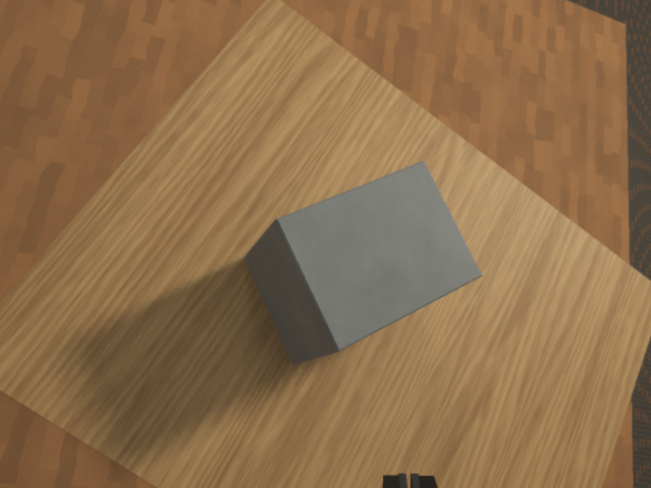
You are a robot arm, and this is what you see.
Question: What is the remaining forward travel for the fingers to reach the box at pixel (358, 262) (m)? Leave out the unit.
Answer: 0.170

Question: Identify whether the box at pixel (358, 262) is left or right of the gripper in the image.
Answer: left

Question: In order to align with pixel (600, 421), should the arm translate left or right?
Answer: right

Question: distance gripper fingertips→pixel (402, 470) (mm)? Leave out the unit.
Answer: 246

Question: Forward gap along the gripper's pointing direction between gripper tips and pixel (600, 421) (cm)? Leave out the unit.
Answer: 26.8

